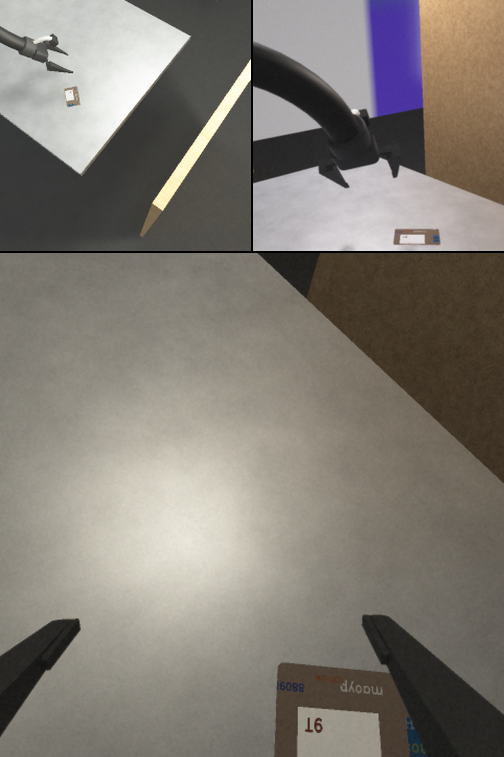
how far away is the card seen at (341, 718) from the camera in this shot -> ~7.9 inches
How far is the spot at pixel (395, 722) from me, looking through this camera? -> ~8.0 inches
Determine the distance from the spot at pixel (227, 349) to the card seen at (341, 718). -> ~11.4 inches
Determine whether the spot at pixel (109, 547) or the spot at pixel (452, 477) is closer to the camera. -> The spot at pixel (109, 547)
